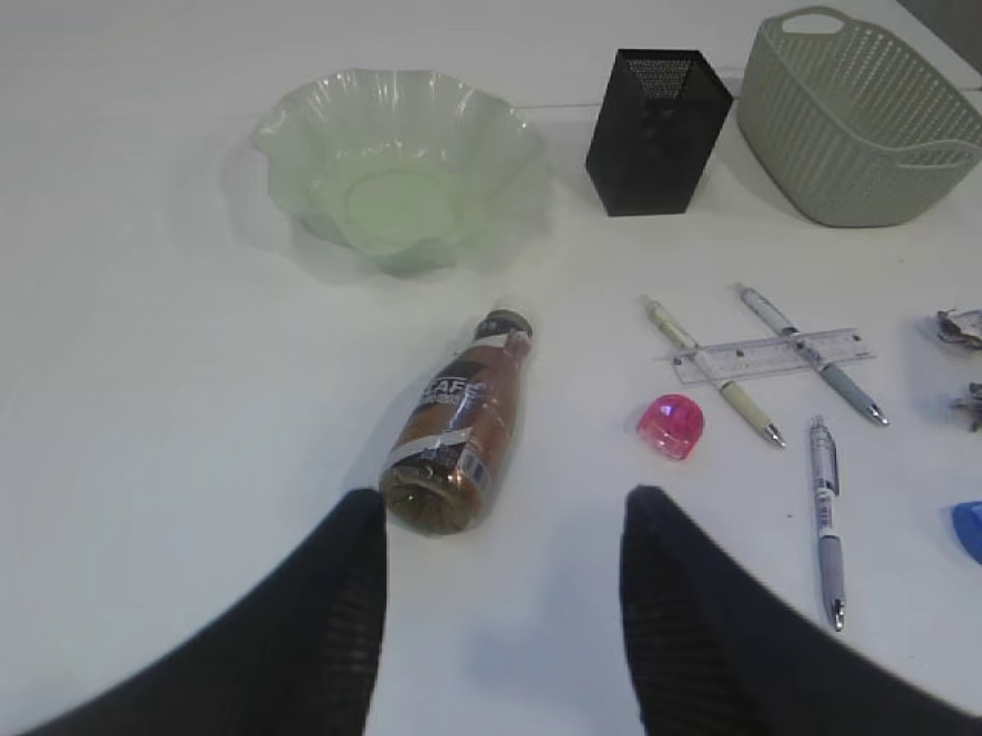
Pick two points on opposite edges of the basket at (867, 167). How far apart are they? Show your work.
Physical span ≈ 21.0 cm
Opposite edges: (760, 31), (932, 203)
Span in the image = √((932 − 760)² + (203 − 31)²) = 243 px
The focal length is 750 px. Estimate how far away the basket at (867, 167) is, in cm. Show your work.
Depth = focal length × physical span / span in the image = 750 × 21.0 / 243 = 64.8 cm
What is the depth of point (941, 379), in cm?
56.3
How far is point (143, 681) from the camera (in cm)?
7.0
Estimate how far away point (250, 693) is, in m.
0.067
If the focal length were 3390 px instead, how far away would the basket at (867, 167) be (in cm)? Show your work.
Depth = focal length × physical span / span in the image = 3390 × 21.0 / 243 = 293.0 cm
